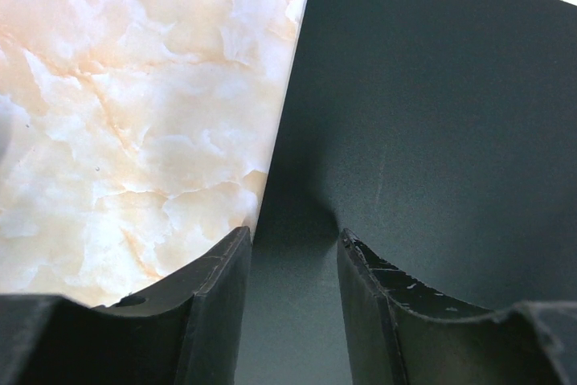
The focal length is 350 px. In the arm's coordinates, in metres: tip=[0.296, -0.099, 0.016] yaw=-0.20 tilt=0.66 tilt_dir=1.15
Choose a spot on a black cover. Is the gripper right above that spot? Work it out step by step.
Black cover: at (459, 136)
Spot straight below the gripper: (289, 232)
Gap right in the picture ≈ 0.076 m
Gap up in the picture ≈ 0.043 m
Picture right, in the arm's axes = (cos(yaw), sin(yaw)) = (cos(-0.20), sin(-0.20)) = (0.980, -0.199)
Picture up, in the arm's axes = (-sin(yaw), cos(yaw)) = (0.199, 0.980)
Move = gap right × picture right + gap up × picture up = 0.076 × (0.980, -0.199) + 0.043 × (0.199, 0.980) = (0.083, 0.027) m
Target = tip + move = (0.296, -0.099) + (0.083, 0.027) = (0.379, -0.072) m
Length of the move = √(0.083² + 0.027²) = 0.087 m
Lined up (within 0.02 m)? 0.087 ≥ 0.02, so no
